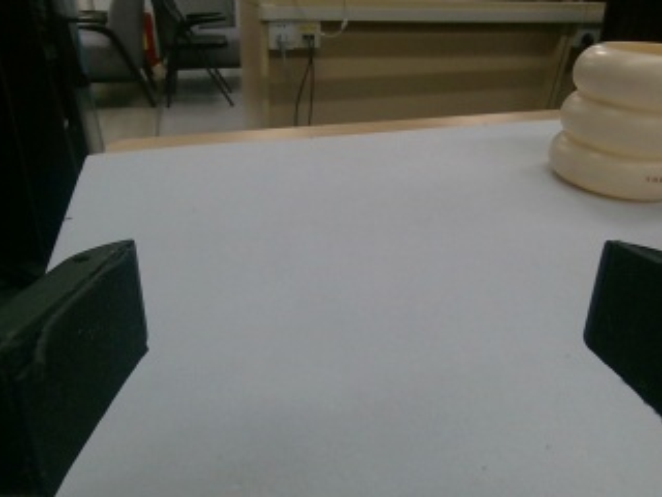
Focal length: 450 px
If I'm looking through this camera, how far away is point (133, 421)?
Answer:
Approximately 16.3 centimeters
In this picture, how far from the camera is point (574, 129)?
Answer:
Approximately 34.6 centimeters
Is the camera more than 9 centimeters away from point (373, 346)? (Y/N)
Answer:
Y
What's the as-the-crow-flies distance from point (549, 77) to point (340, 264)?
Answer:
Approximately 191.0 centimeters
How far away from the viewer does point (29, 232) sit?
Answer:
Approximately 124.1 centimeters
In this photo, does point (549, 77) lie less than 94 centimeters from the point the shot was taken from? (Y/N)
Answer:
N
